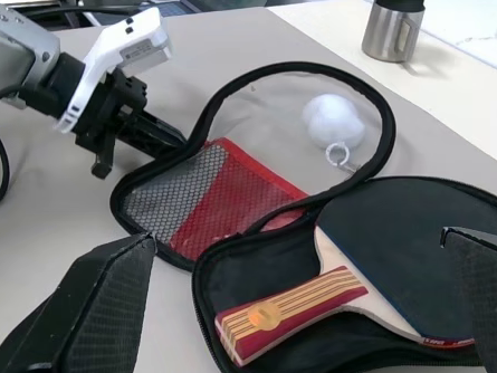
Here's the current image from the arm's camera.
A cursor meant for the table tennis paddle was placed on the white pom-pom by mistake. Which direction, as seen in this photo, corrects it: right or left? left
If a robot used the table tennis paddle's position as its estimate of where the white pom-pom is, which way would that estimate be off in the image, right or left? left
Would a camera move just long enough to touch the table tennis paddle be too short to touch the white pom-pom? yes
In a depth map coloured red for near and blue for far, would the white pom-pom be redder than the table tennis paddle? no
